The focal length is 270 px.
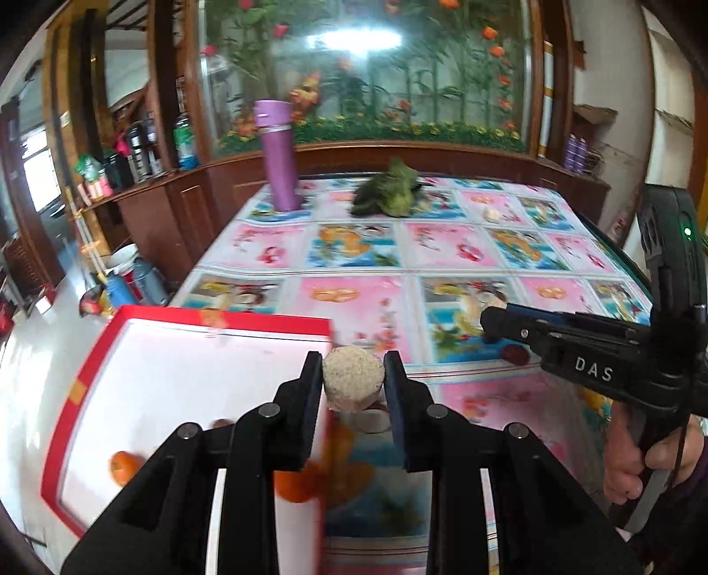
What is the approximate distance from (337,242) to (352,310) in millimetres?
144

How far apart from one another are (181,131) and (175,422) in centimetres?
140.2

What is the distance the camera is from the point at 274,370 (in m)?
0.225

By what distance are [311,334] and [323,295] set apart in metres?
0.071

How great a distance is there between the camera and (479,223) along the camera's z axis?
441 millimetres

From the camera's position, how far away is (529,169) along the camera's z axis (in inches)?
44.89

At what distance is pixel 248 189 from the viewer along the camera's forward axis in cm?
125.7

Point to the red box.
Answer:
(208, 316)

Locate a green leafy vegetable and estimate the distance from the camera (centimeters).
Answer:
[390,195], 42.6 centimeters

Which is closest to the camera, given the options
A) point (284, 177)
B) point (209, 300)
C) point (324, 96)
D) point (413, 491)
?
point (413, 491)

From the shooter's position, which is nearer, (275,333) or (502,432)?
(502,432)

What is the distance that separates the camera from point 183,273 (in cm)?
141.6

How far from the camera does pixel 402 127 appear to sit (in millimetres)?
1147

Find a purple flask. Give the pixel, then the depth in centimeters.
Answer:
(280, 155), 43.4 centimeters

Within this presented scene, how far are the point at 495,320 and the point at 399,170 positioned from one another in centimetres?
34.3

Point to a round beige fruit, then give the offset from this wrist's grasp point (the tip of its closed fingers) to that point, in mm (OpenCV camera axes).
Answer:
[353,384], offset (1, 5, -19)

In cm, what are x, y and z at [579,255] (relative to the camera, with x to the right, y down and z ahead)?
(41.4, -6.6, 36.3)

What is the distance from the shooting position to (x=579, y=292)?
11.38 inches

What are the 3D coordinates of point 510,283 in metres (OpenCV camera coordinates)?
(0.208, -0.011, 0.311)

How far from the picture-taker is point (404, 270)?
1.110 ft
